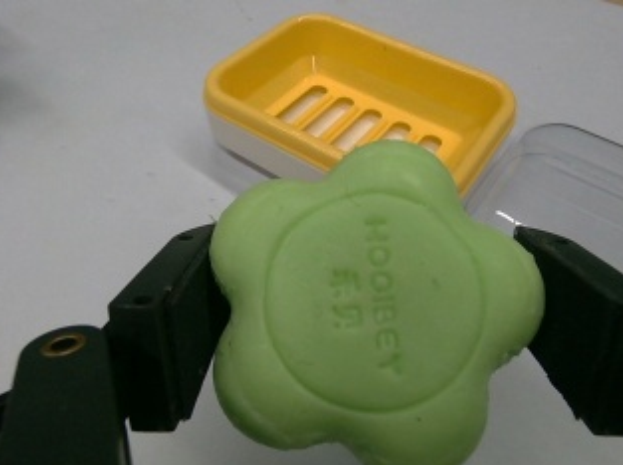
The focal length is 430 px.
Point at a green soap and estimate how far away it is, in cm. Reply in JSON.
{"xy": [385, 293], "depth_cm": 6.8}
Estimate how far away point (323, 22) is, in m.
0.232
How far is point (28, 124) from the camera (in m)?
0.230
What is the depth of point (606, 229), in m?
0.195
